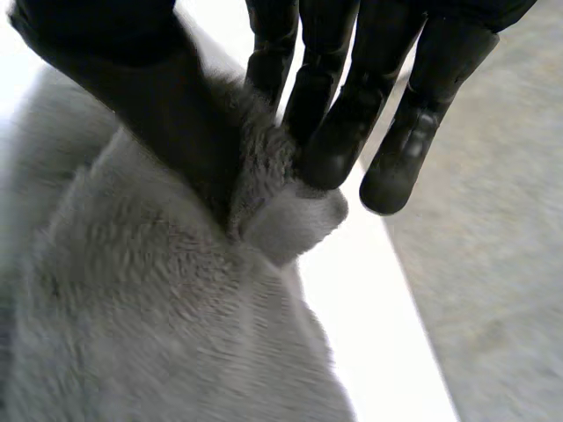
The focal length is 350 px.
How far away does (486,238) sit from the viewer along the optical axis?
62.8 cm

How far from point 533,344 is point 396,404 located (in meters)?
0.28

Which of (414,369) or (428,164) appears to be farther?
(428,164)

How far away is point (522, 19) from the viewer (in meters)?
0.73

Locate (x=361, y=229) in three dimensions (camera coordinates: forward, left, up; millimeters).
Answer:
(625, -149, -38)

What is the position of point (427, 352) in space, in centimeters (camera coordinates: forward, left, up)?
(59.2, -25.7, -24.9)

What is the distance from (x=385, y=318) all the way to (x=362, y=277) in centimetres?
7.1

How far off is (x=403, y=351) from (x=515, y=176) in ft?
1.28

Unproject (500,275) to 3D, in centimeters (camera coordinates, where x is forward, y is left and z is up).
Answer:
(59.5, -38.6, -11.7)

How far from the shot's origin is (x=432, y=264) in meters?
0.67

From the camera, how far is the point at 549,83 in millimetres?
656

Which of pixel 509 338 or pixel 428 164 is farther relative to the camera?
pixel 428 164

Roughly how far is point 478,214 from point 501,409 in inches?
12.73

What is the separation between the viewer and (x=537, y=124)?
2.108ft

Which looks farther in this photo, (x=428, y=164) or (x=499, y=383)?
(x=428, y=164)

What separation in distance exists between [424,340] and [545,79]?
0.55 meters

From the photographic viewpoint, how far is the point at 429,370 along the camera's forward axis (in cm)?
56.3

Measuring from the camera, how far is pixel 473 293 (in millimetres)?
611

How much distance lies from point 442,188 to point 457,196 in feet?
0.11

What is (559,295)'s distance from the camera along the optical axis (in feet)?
1.78

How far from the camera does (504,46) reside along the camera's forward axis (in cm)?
73.3
